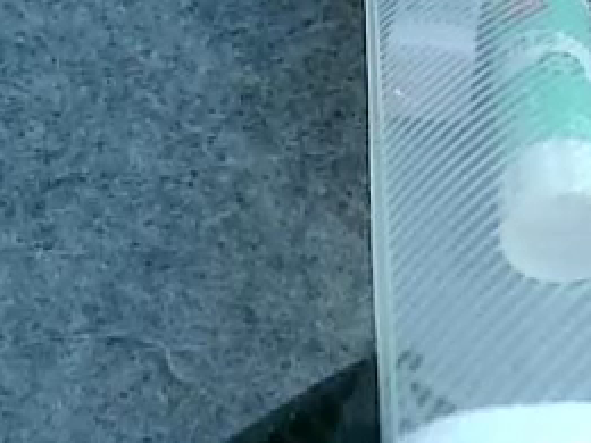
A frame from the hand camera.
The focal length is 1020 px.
how far away is point x=326, y=289 from the camera in this shot
Report lengths in cm. -> 24.6 centimetres
Find the depth of point x=53, y=141. Report lengths in cm. -> 25.6 centimetres
Where along the depth axis is point x=253, y=307, counting from the camera? Report lengths in cm. -> 24.7 centimetres
Measure the straight-line distance from point x=273, y=323 to point x=253, y=307. Report lengths in cm. -> 0.6 centimetres
